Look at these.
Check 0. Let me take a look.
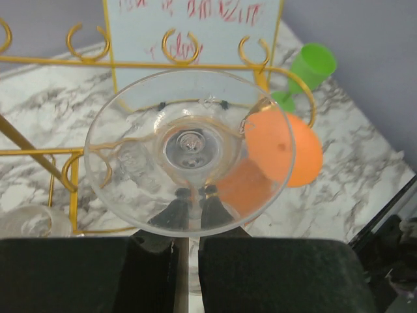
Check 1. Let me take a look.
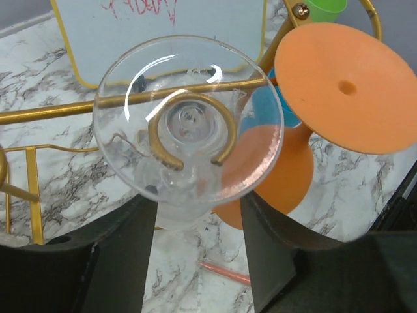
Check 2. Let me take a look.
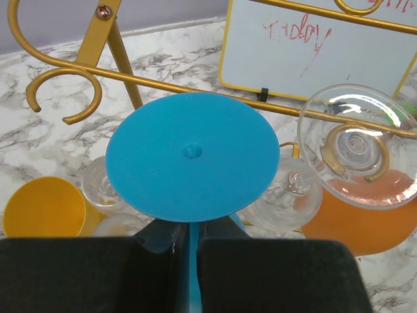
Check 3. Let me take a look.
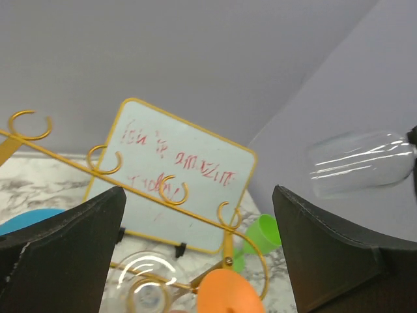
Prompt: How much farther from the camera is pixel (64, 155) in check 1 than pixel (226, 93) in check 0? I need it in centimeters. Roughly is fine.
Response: 28 cm

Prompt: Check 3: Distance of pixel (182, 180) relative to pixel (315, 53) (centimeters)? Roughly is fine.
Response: 54 cm

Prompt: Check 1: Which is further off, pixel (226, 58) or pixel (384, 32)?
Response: pixel (384, 32)

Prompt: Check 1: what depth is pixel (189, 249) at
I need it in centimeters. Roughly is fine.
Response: 40 cm

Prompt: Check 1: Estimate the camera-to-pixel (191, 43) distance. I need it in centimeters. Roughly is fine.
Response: 11 cm

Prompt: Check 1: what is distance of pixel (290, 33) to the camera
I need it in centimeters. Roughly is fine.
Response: 12 cm

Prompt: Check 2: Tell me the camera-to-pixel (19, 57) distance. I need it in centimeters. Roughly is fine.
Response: 52 cm

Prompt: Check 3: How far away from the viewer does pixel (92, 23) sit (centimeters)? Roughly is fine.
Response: 43 cm

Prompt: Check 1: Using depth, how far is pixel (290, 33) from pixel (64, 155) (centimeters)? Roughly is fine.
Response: 40 cm

